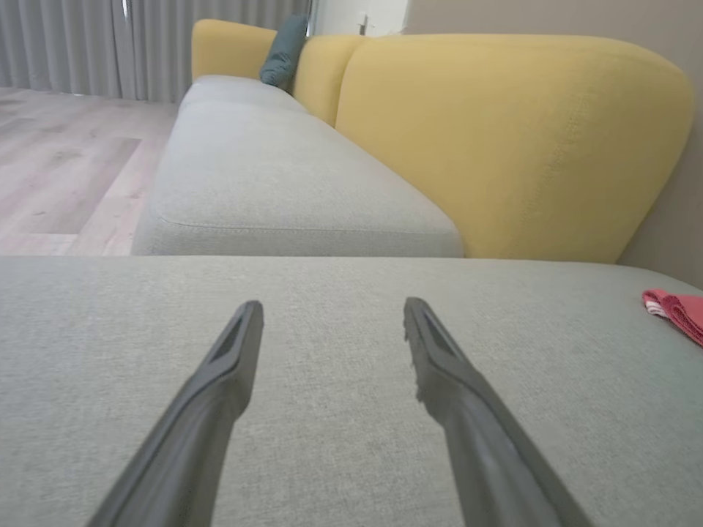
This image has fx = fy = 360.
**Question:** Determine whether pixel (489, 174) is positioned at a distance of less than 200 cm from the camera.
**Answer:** yes

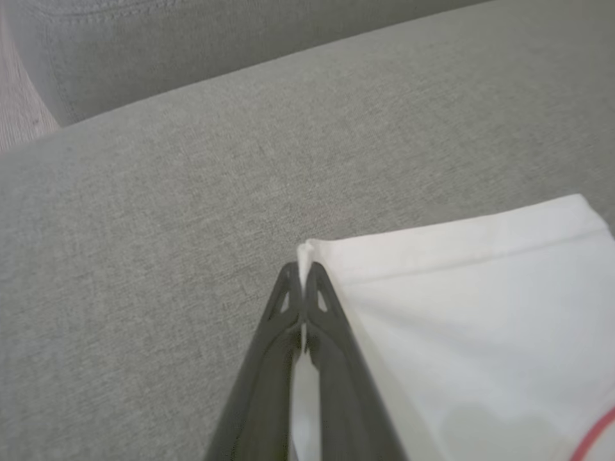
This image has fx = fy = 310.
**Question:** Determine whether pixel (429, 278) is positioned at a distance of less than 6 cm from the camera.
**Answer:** no

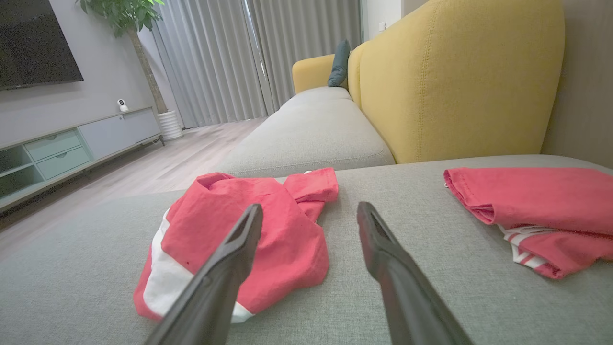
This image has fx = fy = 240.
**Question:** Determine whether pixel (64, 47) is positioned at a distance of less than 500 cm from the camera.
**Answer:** yes

